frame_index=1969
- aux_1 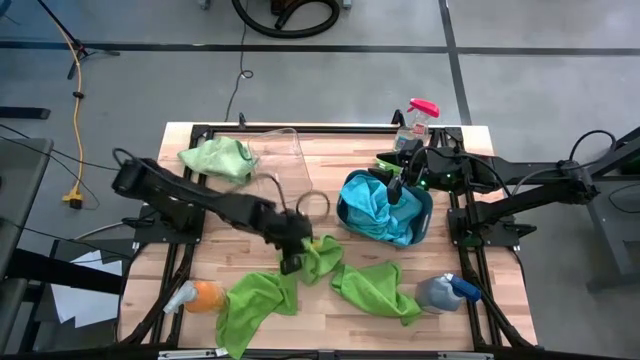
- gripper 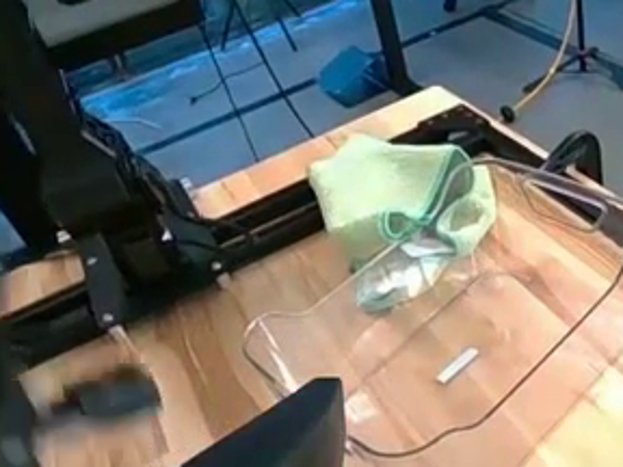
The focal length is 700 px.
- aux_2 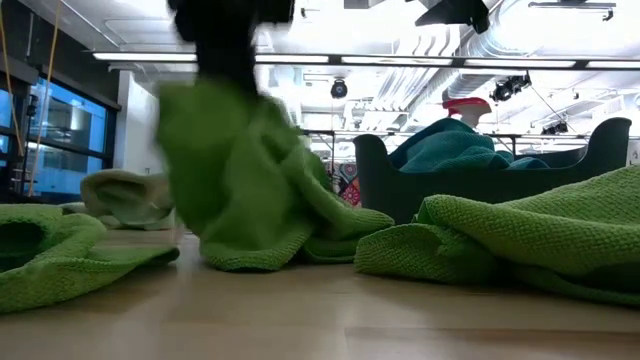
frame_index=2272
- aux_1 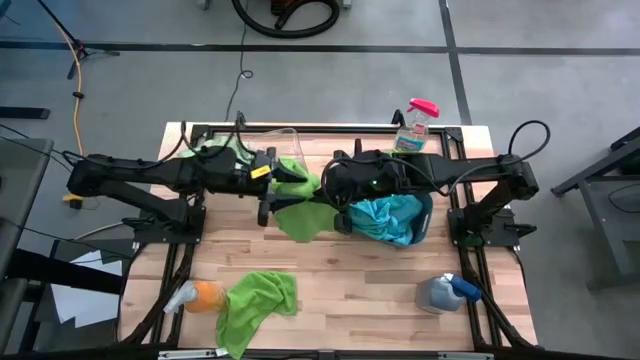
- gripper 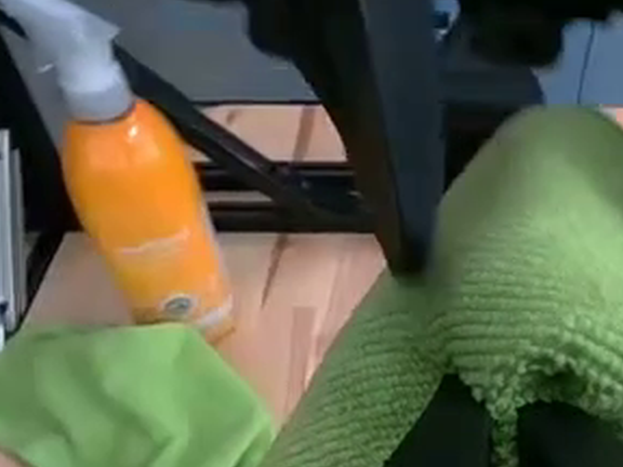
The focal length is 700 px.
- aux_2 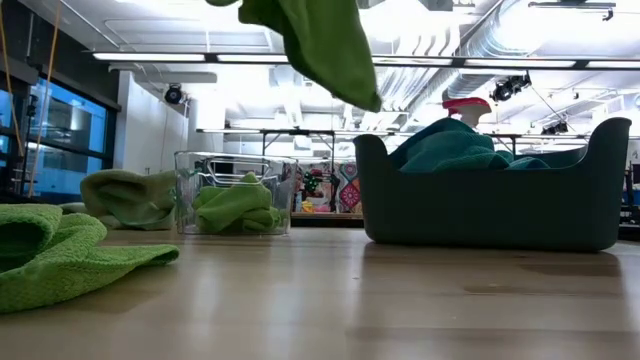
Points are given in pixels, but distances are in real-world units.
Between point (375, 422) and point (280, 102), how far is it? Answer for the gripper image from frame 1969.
Around 272 cm, point to point.
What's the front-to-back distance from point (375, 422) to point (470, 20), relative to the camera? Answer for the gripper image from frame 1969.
About 277 cm.
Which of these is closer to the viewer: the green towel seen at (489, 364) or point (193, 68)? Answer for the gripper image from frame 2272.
The green towel seen at (489, 364), I think.
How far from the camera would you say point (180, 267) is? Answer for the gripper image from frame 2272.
Close to 50 cm.
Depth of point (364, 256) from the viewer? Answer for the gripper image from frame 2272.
Roughly 60 cm from the viewpoint.
